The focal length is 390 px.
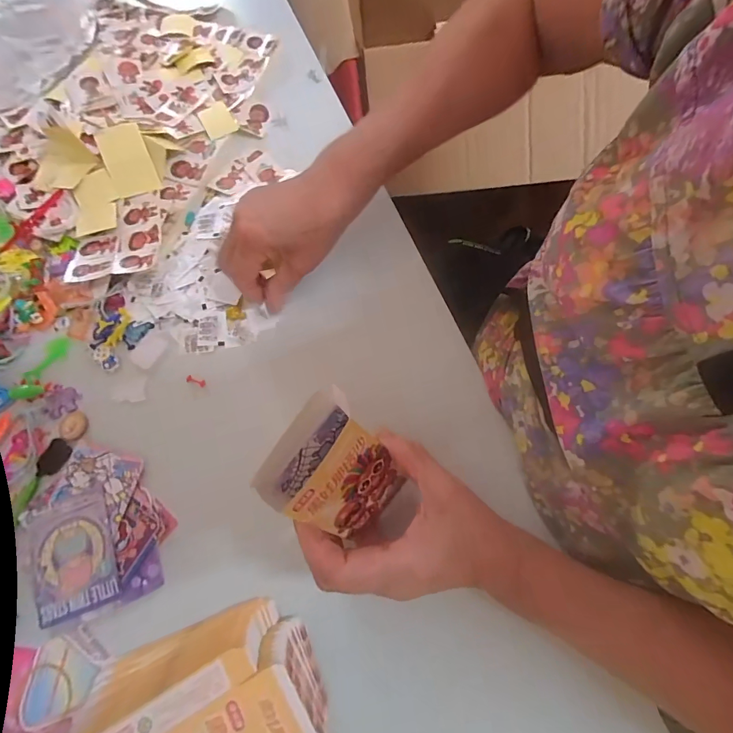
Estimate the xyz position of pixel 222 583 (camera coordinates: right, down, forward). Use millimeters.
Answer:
(-107, 161, 286)

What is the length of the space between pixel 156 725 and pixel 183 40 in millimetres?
614

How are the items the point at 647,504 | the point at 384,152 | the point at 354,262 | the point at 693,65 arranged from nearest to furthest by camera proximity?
the point at 693,65
the point at 647,504
the point at 384,152
the point at 354,262

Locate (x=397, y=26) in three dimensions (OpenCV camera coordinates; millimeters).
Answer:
(63, -681, 773)

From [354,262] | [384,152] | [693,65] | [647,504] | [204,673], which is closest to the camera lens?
[693,65]

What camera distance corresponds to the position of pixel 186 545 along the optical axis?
0.30 metres

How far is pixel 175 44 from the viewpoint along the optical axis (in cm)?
42.8

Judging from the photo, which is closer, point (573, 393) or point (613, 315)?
point (613, 315)

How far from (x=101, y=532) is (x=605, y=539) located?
0.36 meters

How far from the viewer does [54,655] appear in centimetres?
27.8

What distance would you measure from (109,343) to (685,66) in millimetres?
418

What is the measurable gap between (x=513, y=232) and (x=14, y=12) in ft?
1.71

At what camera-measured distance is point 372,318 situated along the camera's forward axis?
0.39m

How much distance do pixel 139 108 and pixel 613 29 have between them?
42.5cm

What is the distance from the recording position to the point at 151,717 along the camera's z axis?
22.4cm

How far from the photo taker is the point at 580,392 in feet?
0.79

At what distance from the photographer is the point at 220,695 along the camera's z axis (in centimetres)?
22.6

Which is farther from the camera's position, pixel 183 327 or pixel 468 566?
pixel 183 327

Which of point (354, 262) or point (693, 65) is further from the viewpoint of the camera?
point (354, 262)

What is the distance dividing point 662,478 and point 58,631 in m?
0.41

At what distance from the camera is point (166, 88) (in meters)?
0.41

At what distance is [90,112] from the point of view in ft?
1.28

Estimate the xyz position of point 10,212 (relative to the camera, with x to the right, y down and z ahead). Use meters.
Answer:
(-0.342, -0.148, 0.371)
